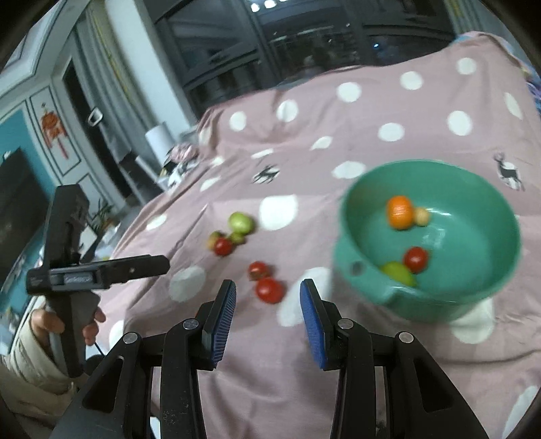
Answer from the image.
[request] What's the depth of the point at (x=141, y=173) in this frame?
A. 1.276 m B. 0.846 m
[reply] A
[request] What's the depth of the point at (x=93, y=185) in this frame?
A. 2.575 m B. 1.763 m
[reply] B
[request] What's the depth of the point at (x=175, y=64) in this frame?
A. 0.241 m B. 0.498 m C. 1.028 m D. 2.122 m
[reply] C
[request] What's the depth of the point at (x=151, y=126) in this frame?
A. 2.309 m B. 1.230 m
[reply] B
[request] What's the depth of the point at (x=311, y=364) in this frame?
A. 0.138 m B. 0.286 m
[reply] A
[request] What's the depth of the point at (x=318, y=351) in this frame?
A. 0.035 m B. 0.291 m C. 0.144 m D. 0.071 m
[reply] D
